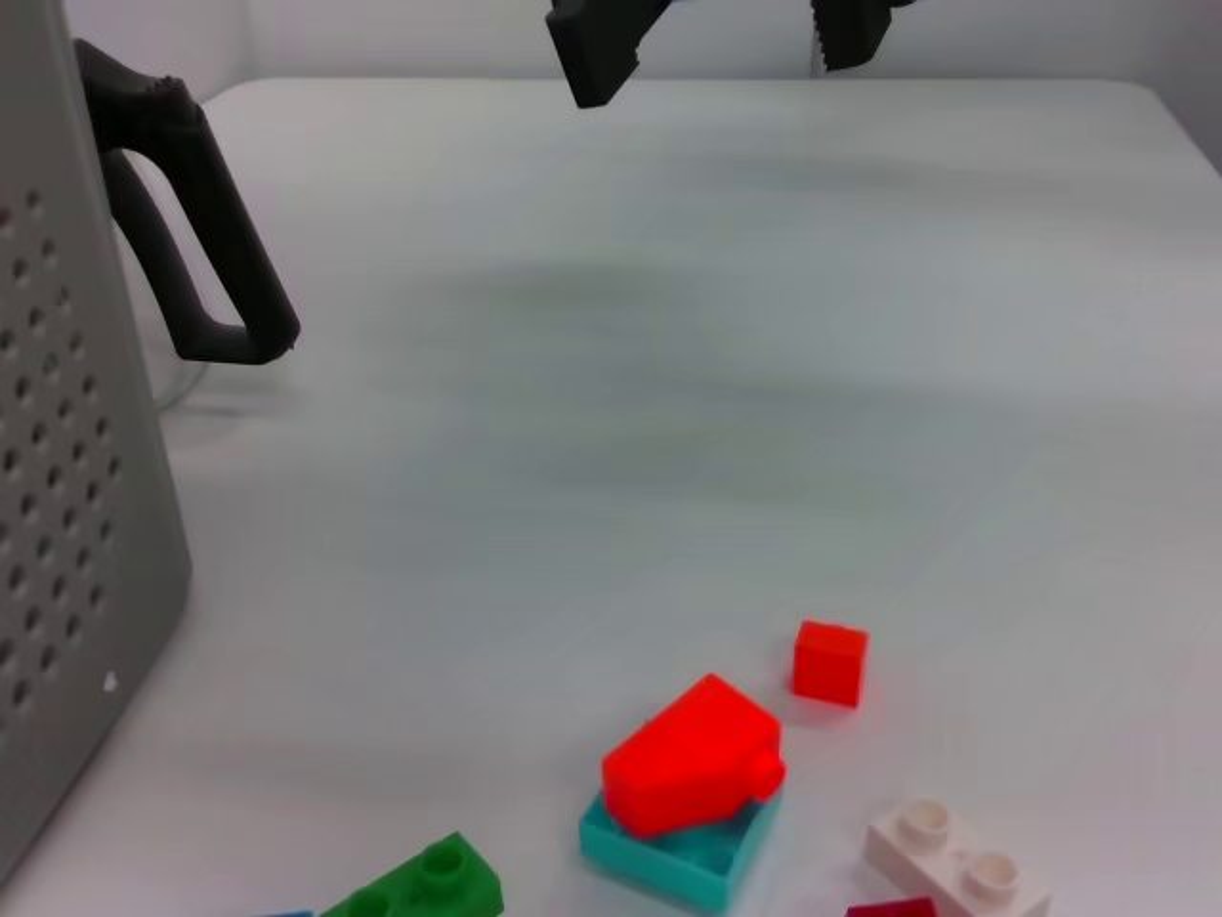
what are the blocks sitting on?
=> a smooth white surface
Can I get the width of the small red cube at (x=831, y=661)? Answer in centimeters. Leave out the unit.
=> 1.6
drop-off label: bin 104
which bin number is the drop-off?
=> bin 104
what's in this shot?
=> Several colorful toy blocks lie on a pale surface near the bottom of the view, with black gripper parts at the top and a gray perforated object with a black loop on the left.
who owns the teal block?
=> can't tell from the photo
